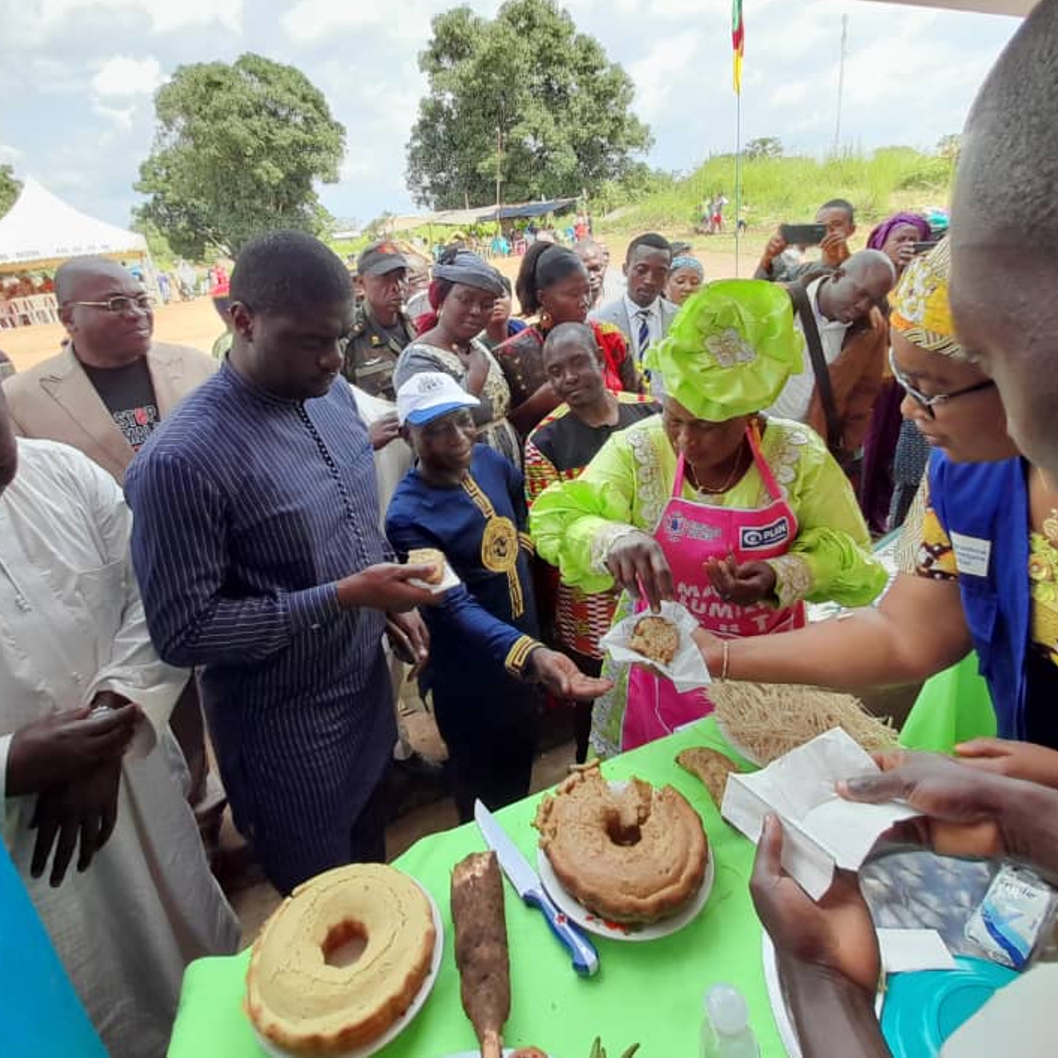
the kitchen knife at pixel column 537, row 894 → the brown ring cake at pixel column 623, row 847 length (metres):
0.13
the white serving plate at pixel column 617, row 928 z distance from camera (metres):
1.02
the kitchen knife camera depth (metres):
1.07
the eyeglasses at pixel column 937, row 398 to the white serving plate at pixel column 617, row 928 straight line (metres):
0.86
